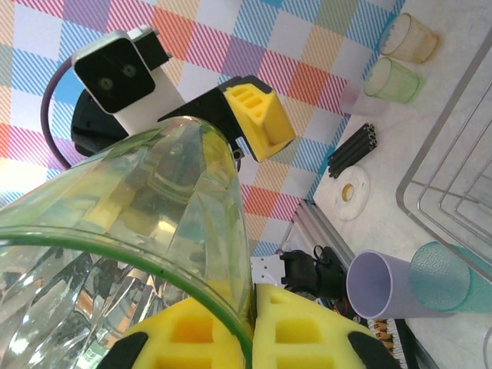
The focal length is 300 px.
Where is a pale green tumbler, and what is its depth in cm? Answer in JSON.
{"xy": [392, 80], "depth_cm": 53.2}
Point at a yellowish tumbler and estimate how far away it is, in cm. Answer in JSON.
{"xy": [410, 36], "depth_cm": 51.2}
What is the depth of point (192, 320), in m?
0.070
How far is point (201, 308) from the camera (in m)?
0.073
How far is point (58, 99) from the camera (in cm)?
69.2
